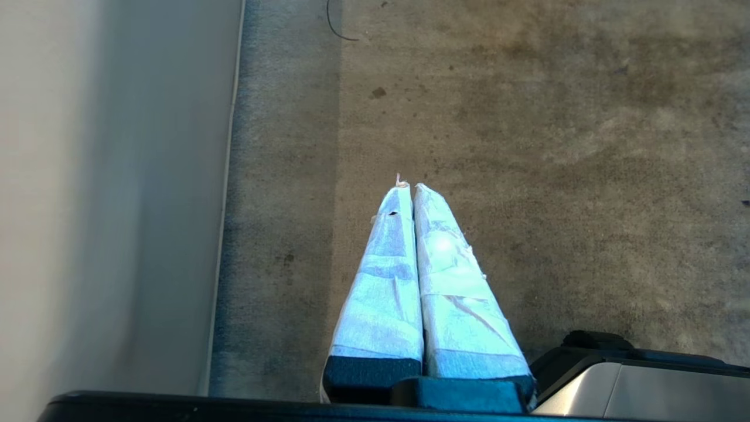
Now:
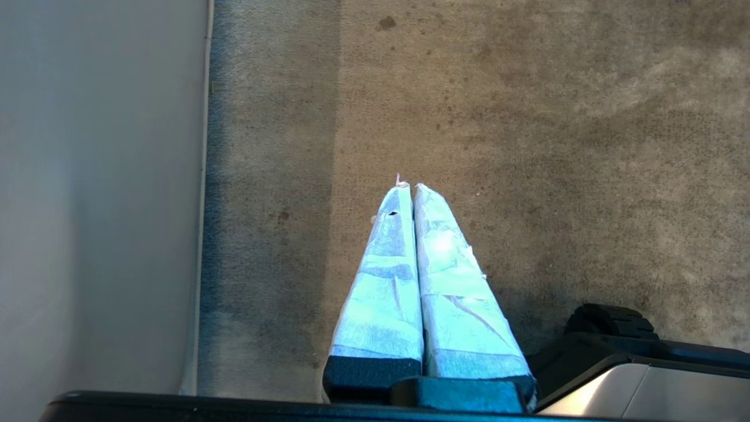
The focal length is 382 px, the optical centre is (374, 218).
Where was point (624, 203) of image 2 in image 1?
[596, 238]
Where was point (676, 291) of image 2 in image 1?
[655, 319]
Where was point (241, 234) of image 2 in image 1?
[250, 276]
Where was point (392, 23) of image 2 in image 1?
[383, 93]
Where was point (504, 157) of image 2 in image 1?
[485, 201]
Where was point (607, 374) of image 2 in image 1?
[585, 373]
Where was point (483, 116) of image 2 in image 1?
[464, 166]
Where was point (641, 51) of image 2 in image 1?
[592, 111]
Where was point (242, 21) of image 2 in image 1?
[256, 93]
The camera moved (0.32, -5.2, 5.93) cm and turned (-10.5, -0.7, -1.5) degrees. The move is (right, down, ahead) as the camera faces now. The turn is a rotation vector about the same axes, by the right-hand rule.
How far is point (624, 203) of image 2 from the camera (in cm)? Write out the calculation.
Same point in image 1: (596, 238)
Lens distortion: small
With the camera's turn undone = (596, 238) rotated by (10.5, 0.7, 1.5) degrees = (604, 174)
Disparity in y = 174 - 203 = -29 px
Pixels from centre = 174 - 218 = -44 px
Depth = (focal length · move down - pixels from centre · move ahead) / disparity = (382 · (-5.2) - (-44) · 5.93) / (-29) = (-1986.4 - (-260.92)) / (-29) = -1725.48 / (-29) = 59.5 cm
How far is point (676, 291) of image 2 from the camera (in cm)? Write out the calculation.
Same point in image 1: (655, 319)
Lens distortion: small
With the camera's turn undone = (655, 319) rotated by (10.5, 0.7, 1.5) degrees = (651, 254)
Disparity in y = 254 - 291 = -37 px
Pixels from centre = 254 - 218 = 36 px
Depth = (focal length · move down - pixels from centre · move ahead) / disparity = (382 · (-5.2) - 36 · 5.93) / (-37) = (-1986.4 - 213.48) / (-37) = -2199.88 / (-37) = 59.5 cm
